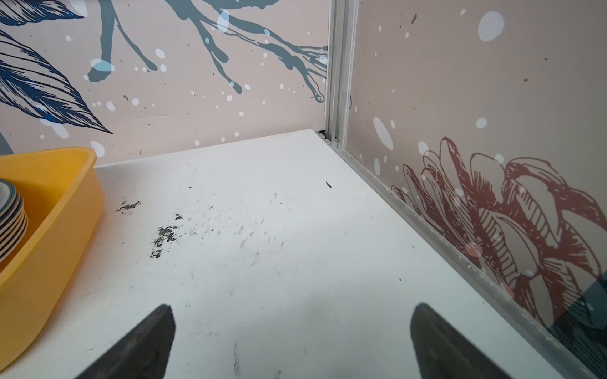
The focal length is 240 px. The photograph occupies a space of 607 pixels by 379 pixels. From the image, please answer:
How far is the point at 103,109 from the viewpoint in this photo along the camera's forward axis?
385 mm

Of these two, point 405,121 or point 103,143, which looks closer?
point 405,121

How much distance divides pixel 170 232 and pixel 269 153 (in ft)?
0.705

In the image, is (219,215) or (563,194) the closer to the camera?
(563,194)

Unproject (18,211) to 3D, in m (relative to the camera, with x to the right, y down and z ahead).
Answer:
(-0.305, 0.022, 0.243)

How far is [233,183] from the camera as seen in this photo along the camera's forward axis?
1.196 ft

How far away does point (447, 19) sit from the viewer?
26.0 cm

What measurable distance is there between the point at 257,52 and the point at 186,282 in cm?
37.6

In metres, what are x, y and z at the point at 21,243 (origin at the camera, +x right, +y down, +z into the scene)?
(-0.317, 0.056, 0.257)

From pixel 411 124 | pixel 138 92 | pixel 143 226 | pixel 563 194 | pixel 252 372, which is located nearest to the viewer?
pixel 252 372

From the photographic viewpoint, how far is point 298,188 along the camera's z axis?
0.356 m

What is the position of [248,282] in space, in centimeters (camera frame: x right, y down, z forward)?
(-5.5, 8.4, 23.7)

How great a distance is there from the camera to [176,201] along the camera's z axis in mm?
328

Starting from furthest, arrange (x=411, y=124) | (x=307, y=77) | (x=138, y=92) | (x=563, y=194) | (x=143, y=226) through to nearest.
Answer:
1. (x=307, y=77)
2. (x=138, y=92)
3. (x=411, y=124)
4. (x=143, y=226)
5. (x=563, y=194)

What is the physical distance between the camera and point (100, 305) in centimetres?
21.4

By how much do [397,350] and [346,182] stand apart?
21.6 centimetres

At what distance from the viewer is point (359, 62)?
0.431m

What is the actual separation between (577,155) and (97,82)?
588mm

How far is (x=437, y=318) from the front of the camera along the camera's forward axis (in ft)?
0.282

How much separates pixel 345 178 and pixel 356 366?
237 millimetres

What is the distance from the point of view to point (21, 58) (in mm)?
320

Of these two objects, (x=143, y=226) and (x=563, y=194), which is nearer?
(x=563, y=194)

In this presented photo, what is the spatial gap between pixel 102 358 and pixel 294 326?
16.2 centimetres
